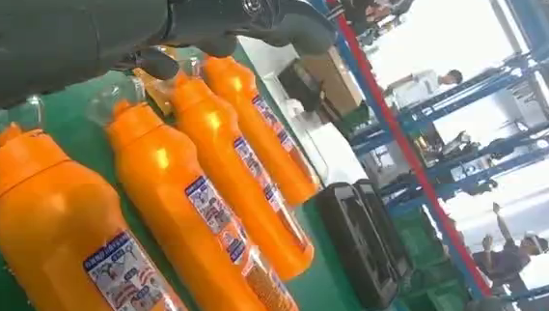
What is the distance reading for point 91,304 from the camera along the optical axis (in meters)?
0.230

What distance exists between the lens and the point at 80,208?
23.7 centimetres

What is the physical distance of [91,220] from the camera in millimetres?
240

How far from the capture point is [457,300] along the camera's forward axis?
8.251 feet

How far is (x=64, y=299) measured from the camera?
0.740 feet

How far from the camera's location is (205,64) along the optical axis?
1.926 feet

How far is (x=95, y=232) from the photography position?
0.789 feet

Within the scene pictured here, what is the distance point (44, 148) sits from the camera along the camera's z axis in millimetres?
251

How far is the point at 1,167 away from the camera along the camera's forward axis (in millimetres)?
236
